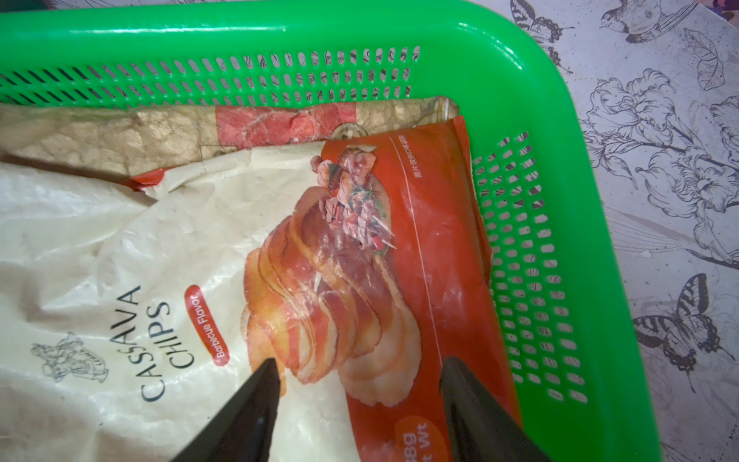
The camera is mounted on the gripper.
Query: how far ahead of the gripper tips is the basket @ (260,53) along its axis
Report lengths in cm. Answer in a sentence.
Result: In the gripper's forward direction, the gap from the tips to the basket @ (260,53) measures 9.8 centimeters.
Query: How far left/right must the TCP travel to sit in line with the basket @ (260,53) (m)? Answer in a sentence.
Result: The side-to-side move that centers the gripper on the basket @ (260,53) is 0.056 meters left.
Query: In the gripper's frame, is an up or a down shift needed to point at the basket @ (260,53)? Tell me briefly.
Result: You'd move up.
